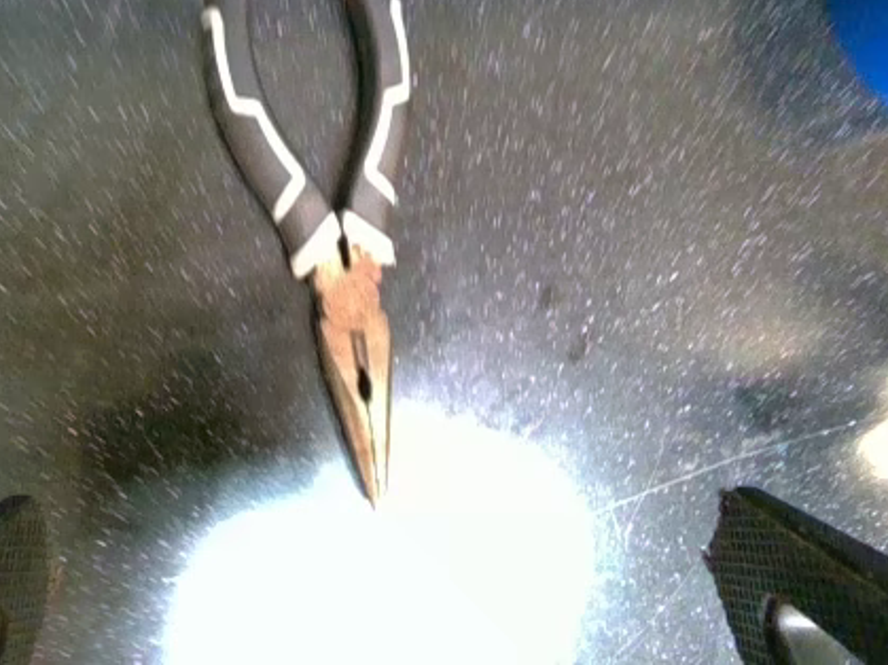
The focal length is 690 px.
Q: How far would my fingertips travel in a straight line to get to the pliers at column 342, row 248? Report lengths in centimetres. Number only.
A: 11.1
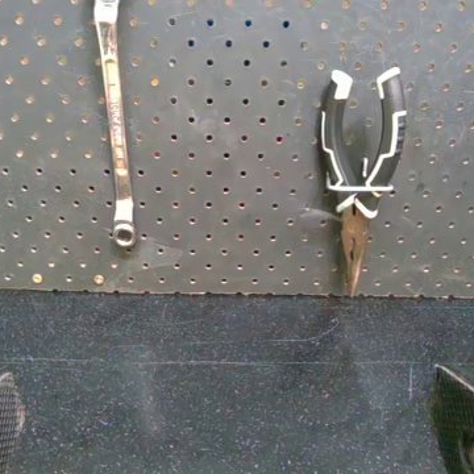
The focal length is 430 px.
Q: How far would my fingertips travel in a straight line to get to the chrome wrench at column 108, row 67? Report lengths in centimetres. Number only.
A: 25.5
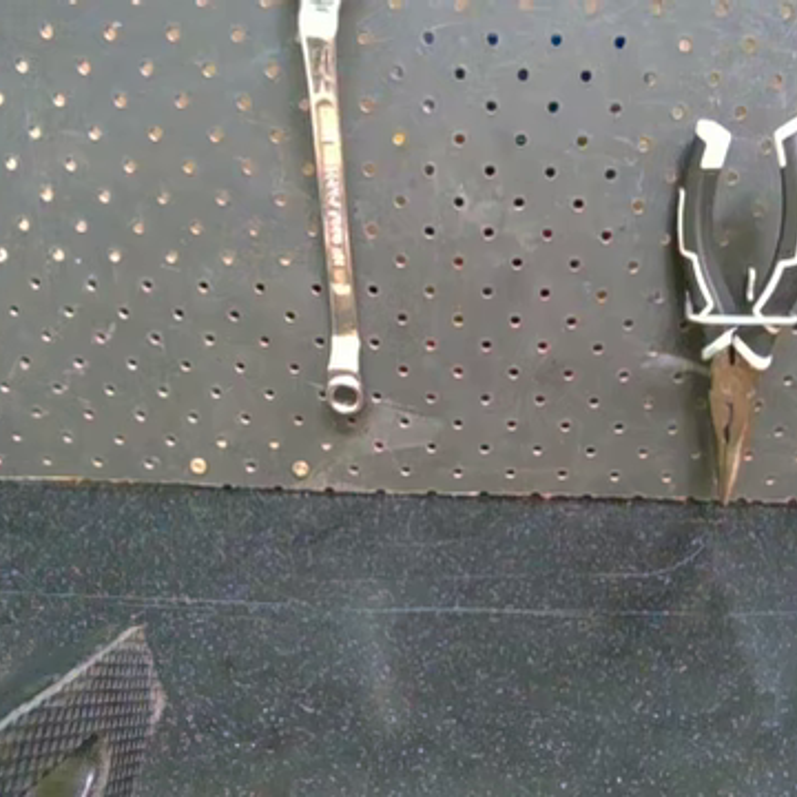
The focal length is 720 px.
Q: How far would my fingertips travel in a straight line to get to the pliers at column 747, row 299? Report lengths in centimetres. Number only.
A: 26.8
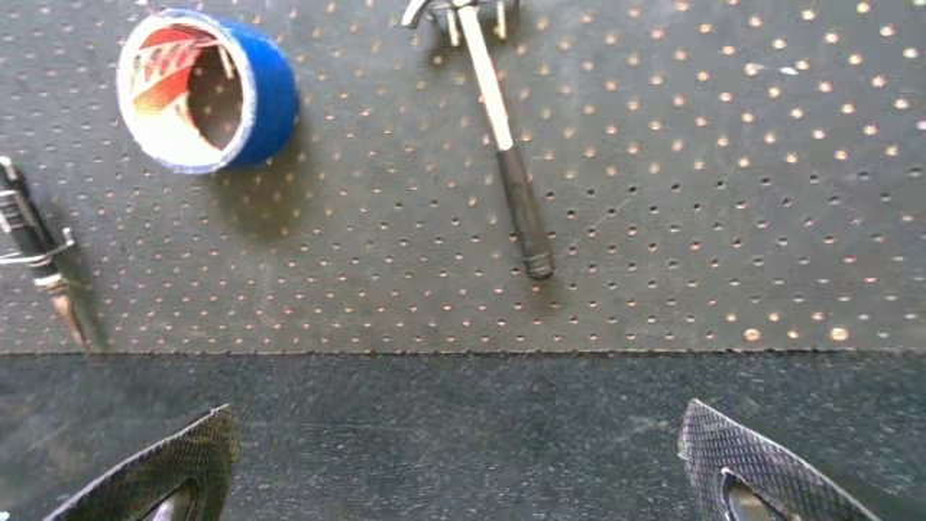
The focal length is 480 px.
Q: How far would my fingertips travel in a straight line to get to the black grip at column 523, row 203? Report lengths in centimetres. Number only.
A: 21.8
